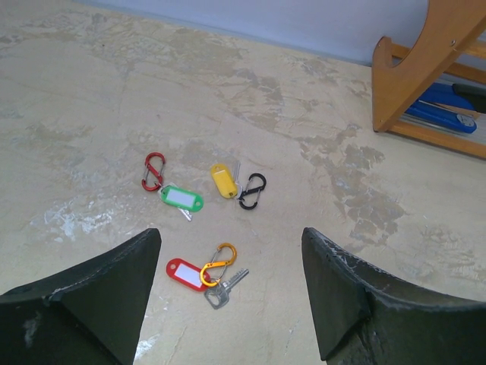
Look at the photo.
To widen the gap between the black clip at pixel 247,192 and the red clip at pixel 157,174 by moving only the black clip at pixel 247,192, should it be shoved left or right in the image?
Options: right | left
right
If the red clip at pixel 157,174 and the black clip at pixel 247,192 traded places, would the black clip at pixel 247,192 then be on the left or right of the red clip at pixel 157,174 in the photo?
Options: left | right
left
